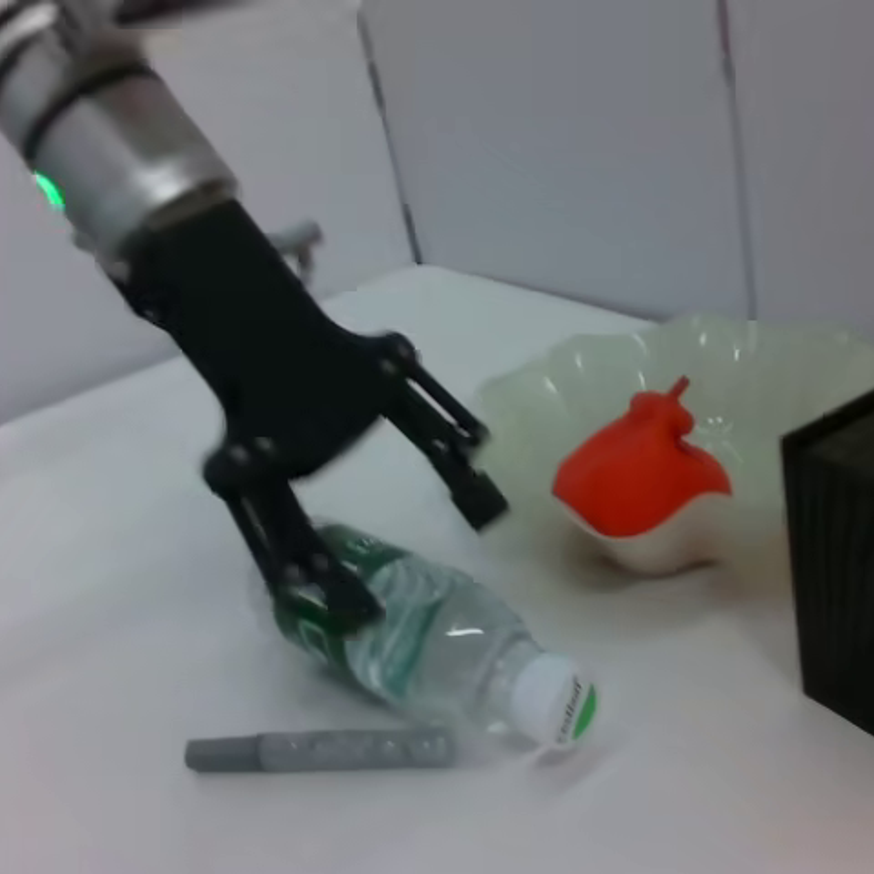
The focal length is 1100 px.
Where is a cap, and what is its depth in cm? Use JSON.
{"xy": [554, 696], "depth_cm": 38.8}
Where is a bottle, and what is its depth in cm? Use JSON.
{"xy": [448, 656], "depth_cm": 41.9}
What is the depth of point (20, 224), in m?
0.854
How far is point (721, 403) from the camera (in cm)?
60.9
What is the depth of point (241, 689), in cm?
49.9
